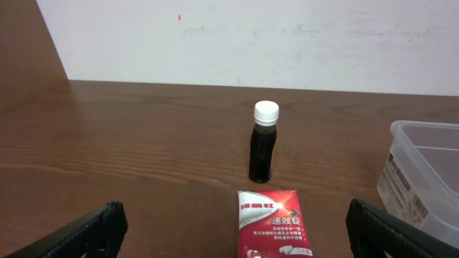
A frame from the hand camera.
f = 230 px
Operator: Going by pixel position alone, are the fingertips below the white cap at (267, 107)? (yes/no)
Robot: Yes.
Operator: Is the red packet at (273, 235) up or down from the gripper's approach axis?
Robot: Down.
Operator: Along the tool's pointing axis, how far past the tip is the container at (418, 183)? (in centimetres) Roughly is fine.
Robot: Roughly 11 cm.
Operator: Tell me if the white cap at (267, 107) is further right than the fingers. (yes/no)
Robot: Yes.
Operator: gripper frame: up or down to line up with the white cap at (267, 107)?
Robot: Down.
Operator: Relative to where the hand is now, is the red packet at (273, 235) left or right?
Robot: Right.
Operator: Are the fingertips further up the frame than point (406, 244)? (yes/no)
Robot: Yes.
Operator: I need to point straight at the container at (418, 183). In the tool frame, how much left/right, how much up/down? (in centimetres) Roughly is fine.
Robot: Right by 19 cm, down by 8 cm.
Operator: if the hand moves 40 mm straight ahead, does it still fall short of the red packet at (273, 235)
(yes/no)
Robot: Yes.
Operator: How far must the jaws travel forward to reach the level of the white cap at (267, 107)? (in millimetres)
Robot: Roughly 193 mm.
